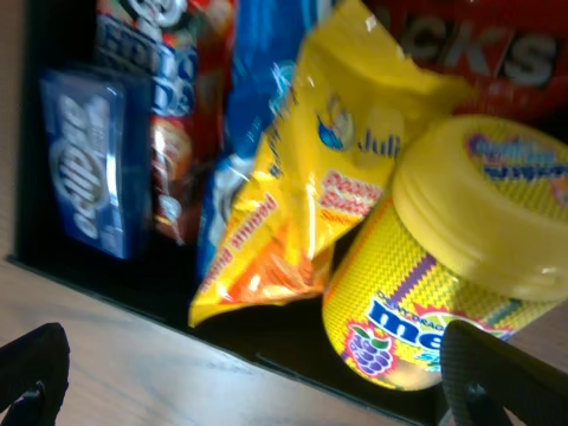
In order to align with the blue mint packet at (96,99), should the arm translate left or right? Use a full sentence. Answer: From the hand's current position, the blue mint packet at (96,99) is to the left.
Describe the move, relative to the hand, that would put the fingertips at the yellow packet at (367,101). Use a full sentence. Answer: The displacement from the fingertips to the yellow packet at (367,101) in the end-effector frame is 0.031m right, 0.055m up and 0.033m forward.
Where does the box at (270,335) sit laterally compared with the fingertips? Use a full sentence. Answer: The left/right gap between the gripper fingers and the box at (270,335) measures 0.009m right.
does the tool need to go right to center on the lid at (509,206) Answer: yes
Forward gap along the gripper's axis between gripper tips and the blue mint packet at (96,99)? Use a full sentence. Answer: The gripper's remaining advance to be level with the blue mint packet at (96,99) is 0.067m.
